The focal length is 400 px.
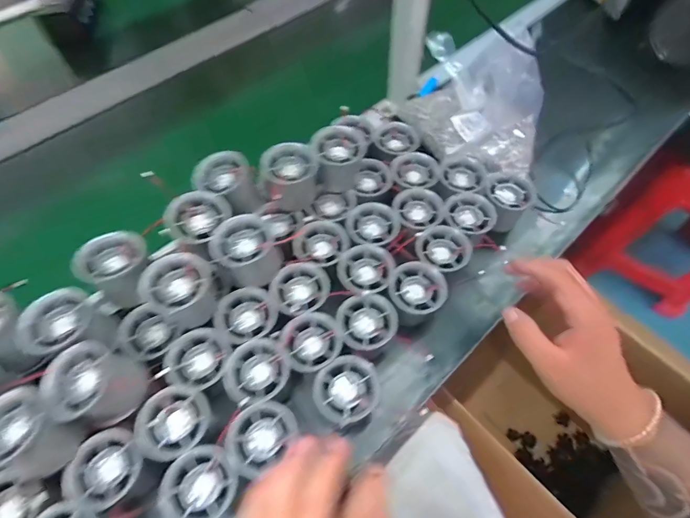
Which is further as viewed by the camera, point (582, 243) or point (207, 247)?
point (582, 243)

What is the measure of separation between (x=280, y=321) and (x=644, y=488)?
34.1 cm

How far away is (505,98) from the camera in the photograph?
0.517 metres

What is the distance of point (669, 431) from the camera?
1.026 feet

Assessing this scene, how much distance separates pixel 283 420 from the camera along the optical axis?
1.157 feet

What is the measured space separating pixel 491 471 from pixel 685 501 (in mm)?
390

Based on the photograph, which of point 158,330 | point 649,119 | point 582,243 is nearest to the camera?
point 158,330

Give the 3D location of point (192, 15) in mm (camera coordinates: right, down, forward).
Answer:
(-357, -571, 943)

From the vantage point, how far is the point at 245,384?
37.0cm

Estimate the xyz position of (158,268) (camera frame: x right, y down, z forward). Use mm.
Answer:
(-167, 8, 360)

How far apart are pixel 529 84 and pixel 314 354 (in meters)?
0.430

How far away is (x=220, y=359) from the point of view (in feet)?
1.244

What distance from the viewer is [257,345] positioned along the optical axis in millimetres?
382

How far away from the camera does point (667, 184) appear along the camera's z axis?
1035mm

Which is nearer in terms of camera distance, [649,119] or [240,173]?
[240,173]

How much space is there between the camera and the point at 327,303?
0.446 m

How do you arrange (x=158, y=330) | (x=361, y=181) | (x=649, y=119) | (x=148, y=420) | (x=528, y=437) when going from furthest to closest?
(x=528, y=437) > (x=649, y=119) > (x=361, y=181) > (x=158, y=330) > (x=148, y=420)

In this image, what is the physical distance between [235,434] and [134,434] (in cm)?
8.4

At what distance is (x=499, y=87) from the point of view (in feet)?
1.661

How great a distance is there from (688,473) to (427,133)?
0.448 metres

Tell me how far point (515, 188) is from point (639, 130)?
0.421 meters

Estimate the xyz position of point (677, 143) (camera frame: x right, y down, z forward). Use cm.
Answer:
(76.3, -26.4, 92.4)

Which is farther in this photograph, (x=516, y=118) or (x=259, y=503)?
(x=516, y=118)
